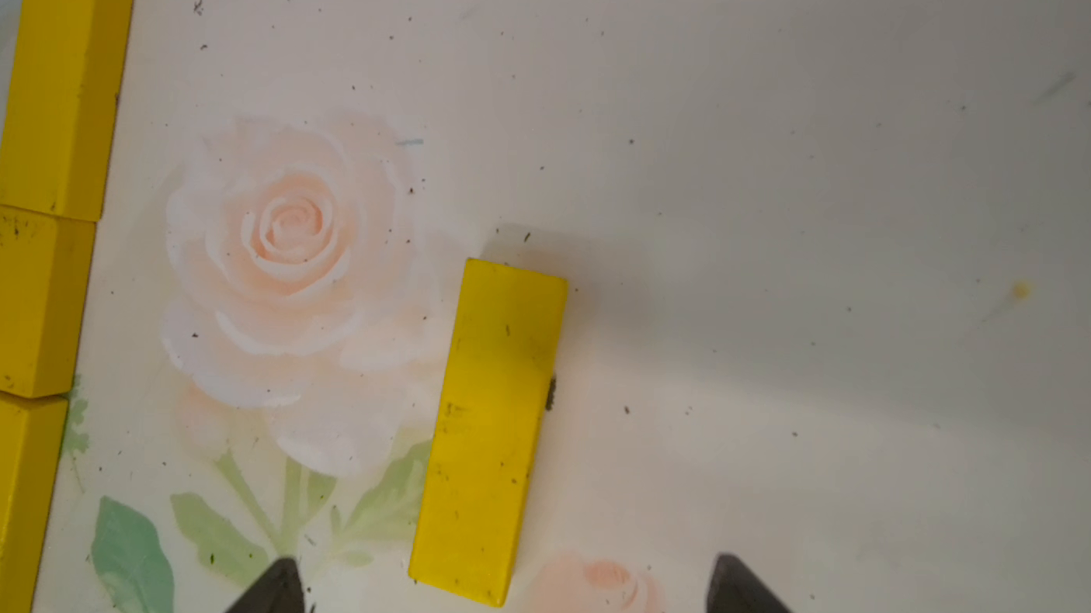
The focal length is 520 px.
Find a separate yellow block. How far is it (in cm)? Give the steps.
Pixel: (491, 427)
Edges: (458, 594), (519, 269)
Apparent size = √((519 − 458)² + (594 − 269)²) = 331 px
True size ≈ 9.3 cm
Depth = focal length × true size ÷ apparent size = 520 × 9.3 ÷ 331 = 14.6 cm
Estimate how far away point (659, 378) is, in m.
0.158
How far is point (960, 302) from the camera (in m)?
0.143
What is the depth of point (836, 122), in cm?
14.9
